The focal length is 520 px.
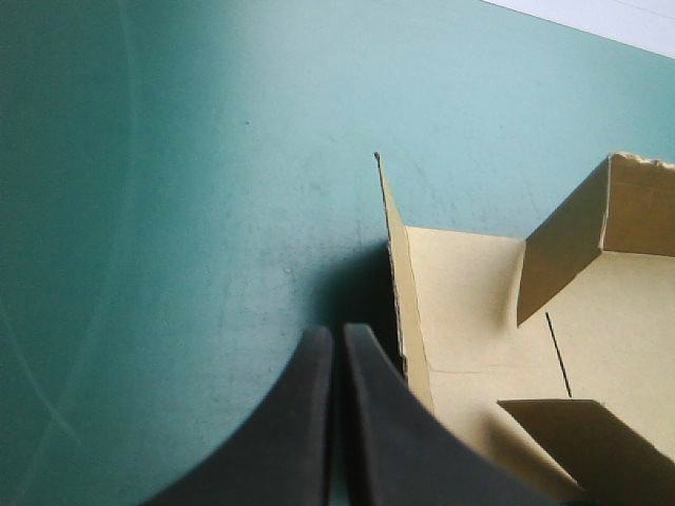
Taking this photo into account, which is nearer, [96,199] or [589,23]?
[96,199]

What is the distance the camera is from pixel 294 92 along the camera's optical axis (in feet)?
1.418

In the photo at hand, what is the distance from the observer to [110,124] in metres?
0.364

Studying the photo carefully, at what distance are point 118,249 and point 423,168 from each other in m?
0.241

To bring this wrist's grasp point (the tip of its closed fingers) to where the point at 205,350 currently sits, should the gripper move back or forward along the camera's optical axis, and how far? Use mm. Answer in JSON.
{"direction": "forward", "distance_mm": 184}

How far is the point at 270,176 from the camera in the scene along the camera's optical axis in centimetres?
38.1

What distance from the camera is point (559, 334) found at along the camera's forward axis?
1.192ft

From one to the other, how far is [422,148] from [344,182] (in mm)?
86

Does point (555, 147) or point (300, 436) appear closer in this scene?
point (300, 436)

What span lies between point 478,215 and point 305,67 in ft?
0.632

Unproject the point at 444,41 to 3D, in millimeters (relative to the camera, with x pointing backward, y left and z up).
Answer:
(-525, -111, 186)

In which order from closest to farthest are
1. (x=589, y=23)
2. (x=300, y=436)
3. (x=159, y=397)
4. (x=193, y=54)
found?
(x=300, y=436), (x=159, y=397), (x=193, y=54), (x=589, y=23)

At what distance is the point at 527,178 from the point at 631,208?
107mm

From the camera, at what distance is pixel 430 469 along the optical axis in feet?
0.213

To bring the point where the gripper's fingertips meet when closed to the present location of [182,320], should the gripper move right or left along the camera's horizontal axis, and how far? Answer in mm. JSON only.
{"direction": "left", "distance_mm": 90}

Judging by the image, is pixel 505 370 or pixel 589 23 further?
pixel 589 23

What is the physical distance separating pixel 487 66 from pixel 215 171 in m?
0.308

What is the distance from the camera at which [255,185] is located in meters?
0.374

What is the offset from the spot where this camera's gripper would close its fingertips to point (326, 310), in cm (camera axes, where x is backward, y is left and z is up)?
(-21.9, 0.6, -2.3)

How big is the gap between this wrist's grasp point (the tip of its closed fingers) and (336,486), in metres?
0.200

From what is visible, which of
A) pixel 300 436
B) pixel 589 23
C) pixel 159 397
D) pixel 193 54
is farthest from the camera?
pixel 589 23

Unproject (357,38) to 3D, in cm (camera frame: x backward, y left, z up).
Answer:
(-49.0, -2.2, 17.7)

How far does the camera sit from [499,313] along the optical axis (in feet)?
1.187

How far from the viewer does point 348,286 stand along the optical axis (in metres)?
0.353

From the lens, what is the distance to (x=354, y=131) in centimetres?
42.9

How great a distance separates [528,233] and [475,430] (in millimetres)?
177

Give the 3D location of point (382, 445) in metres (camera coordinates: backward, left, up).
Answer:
(-0.071, -0.007, -0.030)
